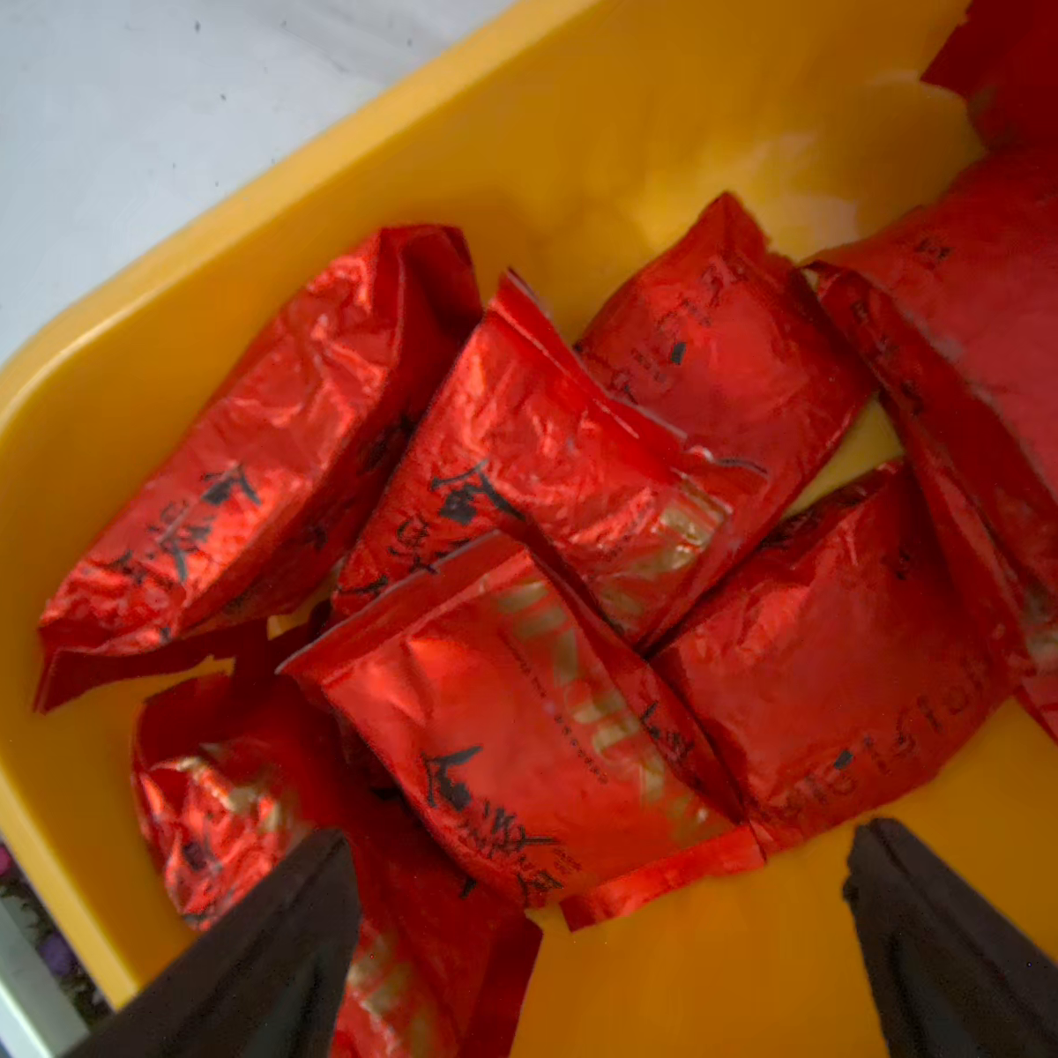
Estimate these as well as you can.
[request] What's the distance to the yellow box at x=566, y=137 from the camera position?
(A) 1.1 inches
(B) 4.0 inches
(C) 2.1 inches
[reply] (B)
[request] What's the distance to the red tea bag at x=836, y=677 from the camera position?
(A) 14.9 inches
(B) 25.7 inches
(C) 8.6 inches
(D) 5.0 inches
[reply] (D)
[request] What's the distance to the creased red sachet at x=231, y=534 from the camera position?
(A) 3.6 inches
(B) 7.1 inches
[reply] (A)
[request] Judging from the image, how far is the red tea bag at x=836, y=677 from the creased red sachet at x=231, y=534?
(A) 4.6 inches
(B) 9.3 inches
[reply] (A)
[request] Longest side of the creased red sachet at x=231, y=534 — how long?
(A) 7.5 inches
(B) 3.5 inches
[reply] (B)
